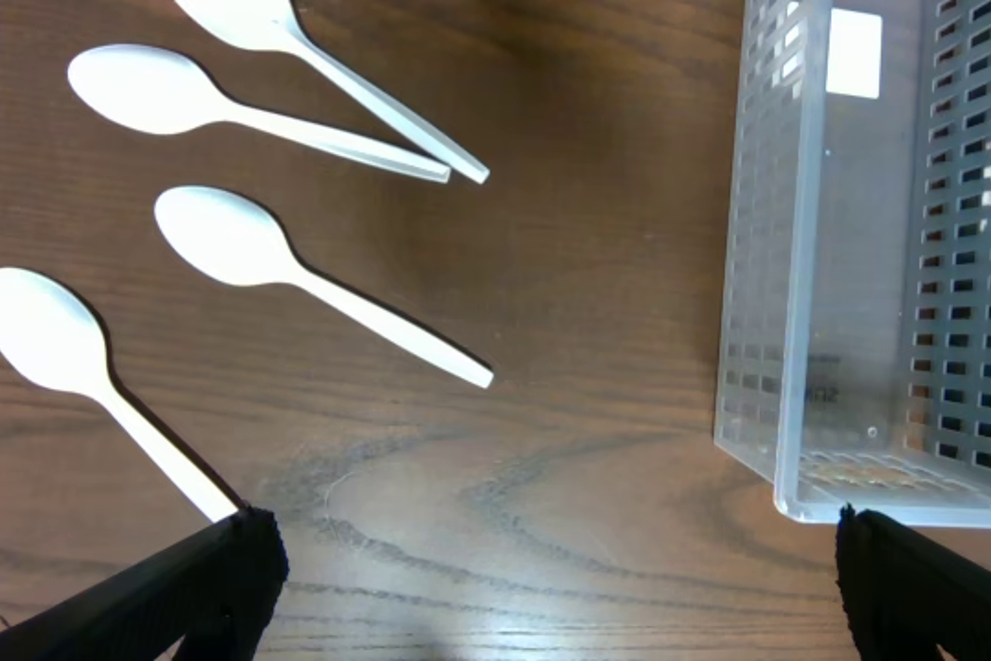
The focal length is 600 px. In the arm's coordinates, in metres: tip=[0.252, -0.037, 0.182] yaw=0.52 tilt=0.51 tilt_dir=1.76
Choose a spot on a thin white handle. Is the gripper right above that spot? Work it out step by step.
Thin white handle: at (384, 322)
Spot straight below the gripper: (480, 410)
Gap right in the image ≈ -0.044 m
Gap up in the image ≈ 0.041 m
Image right, in the arm's axes = (cos(yaw), sin(yaw)) = (cos(0.52), sin(0.52)) = (0.868, 0.497)
Image up, in the arm's axes = (-sin(yaw), cos(yaw)) = (-0.497, 0.868)
Move = gap right × image right + gap up × image up = -0.044 × (0.868, 0.497) + 0.041 × (-0.497, 0.868) = (-0.059, 0.014) m
Goal = tip + move = (0.252, -0.037) + (-0.059, 0.014) = (0.193, -0.023) m
Distance to move = √((-0.059)² + 0.014²) = 0.061 m
Lined up (within 0.02 m)? 0.061 ≥ 0.02, so no
